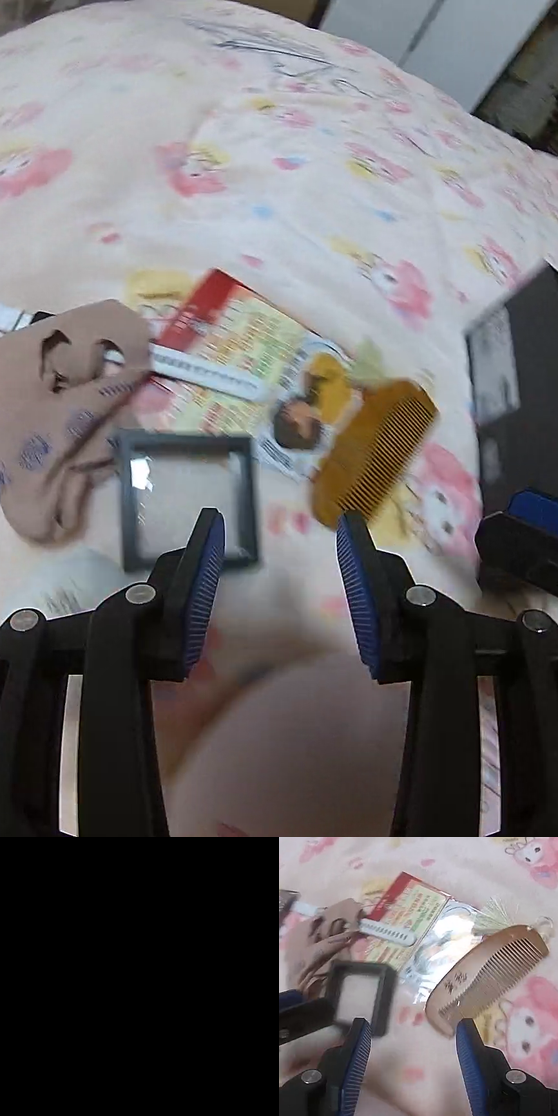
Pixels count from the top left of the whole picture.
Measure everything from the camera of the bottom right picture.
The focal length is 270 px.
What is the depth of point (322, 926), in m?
0.297
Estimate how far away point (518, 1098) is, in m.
0.066
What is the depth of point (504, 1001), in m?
0.206
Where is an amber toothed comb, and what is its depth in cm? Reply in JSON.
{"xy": [486, 979], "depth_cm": 21.8}
